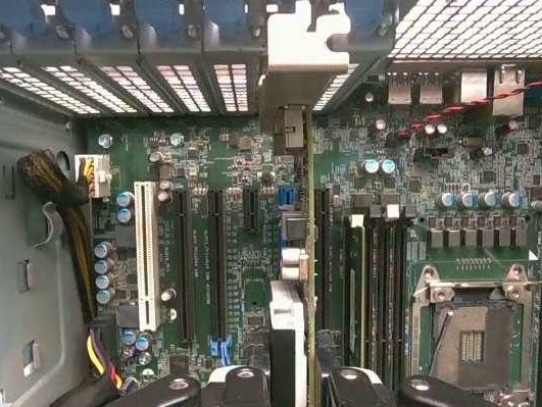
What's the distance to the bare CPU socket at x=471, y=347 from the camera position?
24.7 centimetres

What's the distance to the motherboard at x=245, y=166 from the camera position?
23.9 centimetres

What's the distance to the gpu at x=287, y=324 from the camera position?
12.6 centimetres

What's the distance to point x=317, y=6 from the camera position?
13.0 centimetres

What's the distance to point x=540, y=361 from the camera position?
24.8 centimetres

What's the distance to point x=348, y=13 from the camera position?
12.2 centimetres

